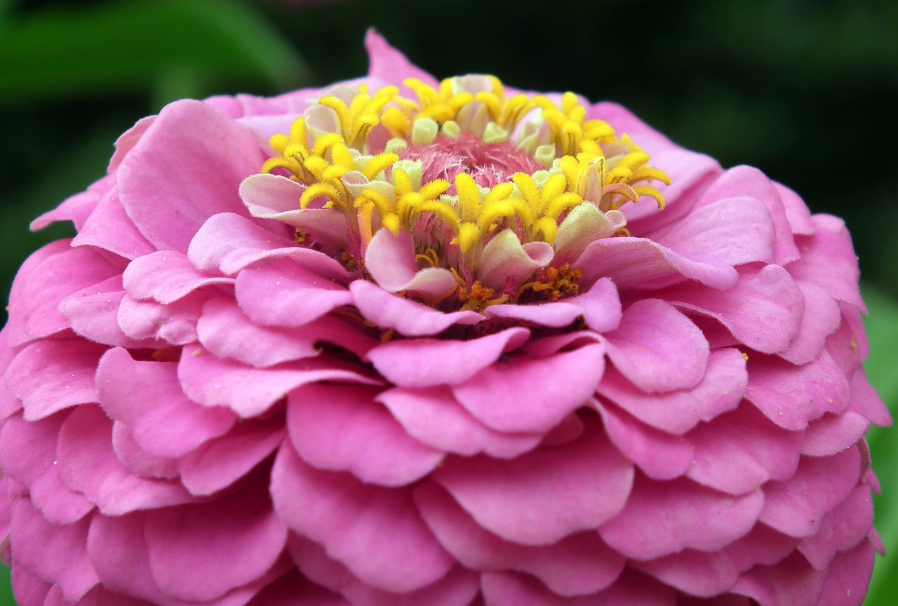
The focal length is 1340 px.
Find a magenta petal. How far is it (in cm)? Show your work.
Position in the image: (497, 553)
Opposite edges: (421, 513), (615, 578)
Size in pixels = √((615 − 421)² + (578 − 513)²) = 205 px
Physical size ≈ 1.3 cm
Distance from the camera = focal length × physical size / size in pixels = 1340 × 1.3 / 205 = 8.5 cm
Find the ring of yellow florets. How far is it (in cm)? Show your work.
Position in the image: (459, 202)
Opposite edges: (265, 163), (664, 173)
Size in pixels = √((664 − 265)² + (173 − 163)²) = 399 px
Physical size ≈ 3.2 cm
Distance from the camera = focal length × physical size / size in pixels = 1340 × 3.2 / 399 = 10.7 cm
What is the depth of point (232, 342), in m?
0.086
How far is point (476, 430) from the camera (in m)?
0.083
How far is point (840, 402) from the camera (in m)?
0.093
